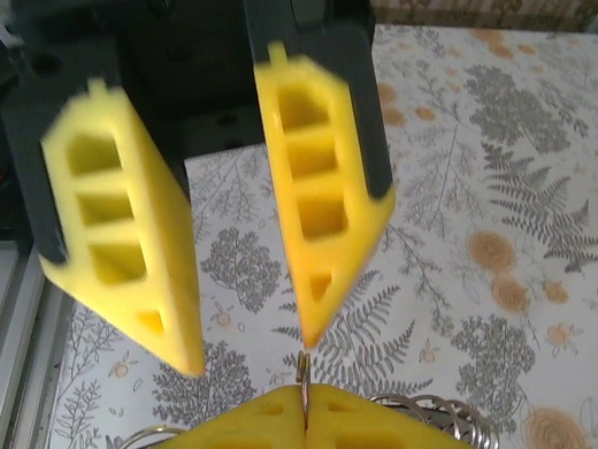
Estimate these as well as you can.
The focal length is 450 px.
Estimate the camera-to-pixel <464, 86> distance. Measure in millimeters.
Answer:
516 millimeters
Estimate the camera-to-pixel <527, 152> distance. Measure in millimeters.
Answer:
454 millimeters
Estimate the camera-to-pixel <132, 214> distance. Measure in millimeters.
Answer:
102 millimeters
